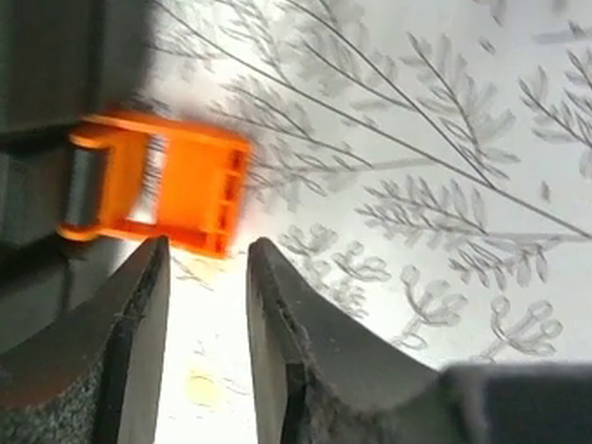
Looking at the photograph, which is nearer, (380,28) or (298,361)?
(298,361)

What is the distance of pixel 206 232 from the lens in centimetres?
19.4

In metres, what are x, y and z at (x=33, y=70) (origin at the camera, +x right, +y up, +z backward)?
(-0.059, 0.034, -0.145)

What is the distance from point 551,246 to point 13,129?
0.13 m

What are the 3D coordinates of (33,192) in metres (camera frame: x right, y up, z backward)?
(-0.065, 0.007, -0.163)

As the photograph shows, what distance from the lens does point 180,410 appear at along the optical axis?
232 mm

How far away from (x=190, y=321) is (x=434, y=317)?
0.249 ft

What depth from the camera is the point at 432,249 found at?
187mm

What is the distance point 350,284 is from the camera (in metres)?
0.20

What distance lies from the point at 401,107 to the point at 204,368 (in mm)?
106

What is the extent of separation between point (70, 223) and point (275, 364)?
113mm

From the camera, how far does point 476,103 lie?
6.76 inches

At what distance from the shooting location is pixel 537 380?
36 millimetres

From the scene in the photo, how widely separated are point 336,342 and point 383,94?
0.331ft

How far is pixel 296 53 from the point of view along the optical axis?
18.1 centimetres

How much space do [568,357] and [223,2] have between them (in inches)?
5.11

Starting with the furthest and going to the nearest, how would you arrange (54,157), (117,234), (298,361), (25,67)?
1. (117,234)
2. (54,157)
3. (25,67)
4. (298,361)

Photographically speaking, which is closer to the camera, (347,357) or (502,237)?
(347,357)

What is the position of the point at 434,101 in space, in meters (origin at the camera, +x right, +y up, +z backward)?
(0.034, 0.030, -0.175)

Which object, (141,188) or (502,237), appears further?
(141,188)

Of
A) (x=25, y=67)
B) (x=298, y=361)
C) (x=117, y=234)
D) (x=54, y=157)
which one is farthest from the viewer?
(x=117, y=234)

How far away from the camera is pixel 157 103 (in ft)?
0.65

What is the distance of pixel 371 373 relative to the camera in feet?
0.26
